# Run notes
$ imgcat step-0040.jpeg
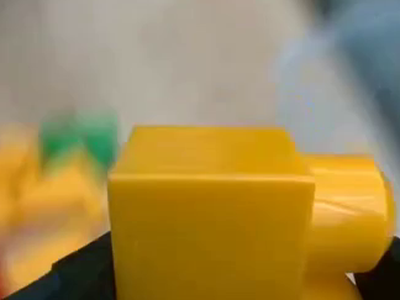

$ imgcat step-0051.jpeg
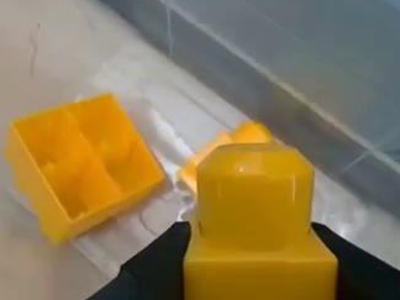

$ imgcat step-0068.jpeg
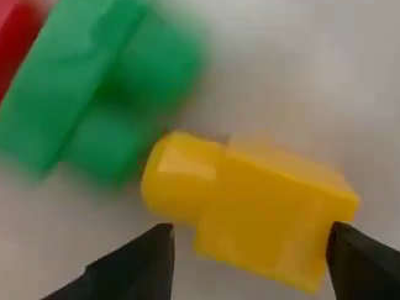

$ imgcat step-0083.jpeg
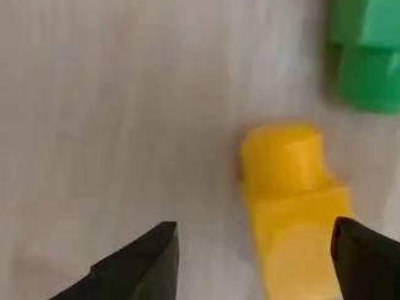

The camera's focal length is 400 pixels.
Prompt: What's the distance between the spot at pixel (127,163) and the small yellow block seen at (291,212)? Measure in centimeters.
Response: The segment joining the spot at pixel (127,163) and the small yellow block seen at (291,212) has a length of 6.4 cm.

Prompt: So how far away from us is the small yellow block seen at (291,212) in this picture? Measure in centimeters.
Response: In camera coordinates, the small yellow block seen at (291,212) has a depth of 13.0 cm.

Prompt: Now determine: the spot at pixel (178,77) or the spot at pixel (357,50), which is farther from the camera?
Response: Depth comparison of the spot at pixel (178,77) and the spot at pixel (357,50): the farther is the spot at pixel (178,77).

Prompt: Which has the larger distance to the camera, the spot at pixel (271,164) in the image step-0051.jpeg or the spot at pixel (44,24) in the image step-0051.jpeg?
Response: Of the spot at pixel (271,164) in the image step-0051.jpeg and the spot at pixel (44,24) in the image step-0051.jpeg, the more remote from the camera is the spot at pixel (44,24) in the image step-0051.jpeg.

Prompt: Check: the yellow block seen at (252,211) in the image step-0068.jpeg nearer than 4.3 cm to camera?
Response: No

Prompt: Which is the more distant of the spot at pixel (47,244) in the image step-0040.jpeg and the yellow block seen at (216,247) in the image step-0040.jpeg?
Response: Of the spot at pixel (47,244) in the image step-0040.jpeg and the yellow block seen at (216,247) in the image step-0040.jpeg, the camera is farther from the spot at pixel (47,244) in the image step-0040.jpeg.

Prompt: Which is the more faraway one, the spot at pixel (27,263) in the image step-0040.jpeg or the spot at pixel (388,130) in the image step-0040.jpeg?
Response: Given the spot at pixel (27,263) in the image step-0040.jpeg and the spot at pixel (388,130) in the image step-0040.jpeg, the farther one from the lens is the spot at pixel (388,130) in the image step-0040.jpeg.

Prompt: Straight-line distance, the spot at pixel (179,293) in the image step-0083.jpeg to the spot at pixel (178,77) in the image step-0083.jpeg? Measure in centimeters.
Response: The direct distance between the spot at pixel (179,293) in the image step-0083.jpeg and the spot at pixel (178,77) in the image step-0083.jpeg works out to 8.7 cm.

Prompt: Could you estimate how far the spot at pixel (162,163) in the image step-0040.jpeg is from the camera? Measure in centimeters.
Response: The depth of the spot at pixel (162,163) in the image step-0040.jpeg is 7.5 cm.

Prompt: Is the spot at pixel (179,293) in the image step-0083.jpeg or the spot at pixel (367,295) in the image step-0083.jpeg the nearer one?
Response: When the spot at pixel (179,293) in the image step-0083.jpeg and the spot at pixel (367,295) in the image step-0083.jpeg are compared by distance to the camera, the closer is the spot at pixel (367,295) in the image step-0083.jpeg.

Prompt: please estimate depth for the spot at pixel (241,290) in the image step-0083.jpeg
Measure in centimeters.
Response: The spot at pixel (241,290) in the image step-0083.jpeg lies at roughly 16.4 cm from the camera.

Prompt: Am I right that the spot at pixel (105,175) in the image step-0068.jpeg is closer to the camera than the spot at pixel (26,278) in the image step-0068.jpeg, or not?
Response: Yes

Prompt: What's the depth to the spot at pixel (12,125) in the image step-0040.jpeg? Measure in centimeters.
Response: The spot at pixel (12,125) in the image step-0040.jpeg lies at roughly 38.8 cm from the camera.

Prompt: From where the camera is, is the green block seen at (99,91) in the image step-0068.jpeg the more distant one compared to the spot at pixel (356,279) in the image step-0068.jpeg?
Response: Yes

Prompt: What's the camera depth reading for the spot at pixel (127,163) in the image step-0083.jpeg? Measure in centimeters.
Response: The estimated depth of the spot at pixel (127,163) in the image step-0083.jpeg from the camera is 15.3 cm.

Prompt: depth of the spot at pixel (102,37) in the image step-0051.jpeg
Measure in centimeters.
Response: The camera sees the spot at pixel (102,37) in the image step-0051.jpeg at a depth of 29.4 cm.

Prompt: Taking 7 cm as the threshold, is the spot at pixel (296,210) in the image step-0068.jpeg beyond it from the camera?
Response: Yes

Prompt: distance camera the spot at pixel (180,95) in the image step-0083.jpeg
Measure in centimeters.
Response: The camera sees the spot at pixel (180,95) in the image step-0083.jpeg at a depth of 14.9 cm.

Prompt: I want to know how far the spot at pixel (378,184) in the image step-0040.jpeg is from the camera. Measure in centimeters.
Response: The range from the camera to the spot at pixel (378,184) in the image step-0040.jpeg is 8.4 cm.

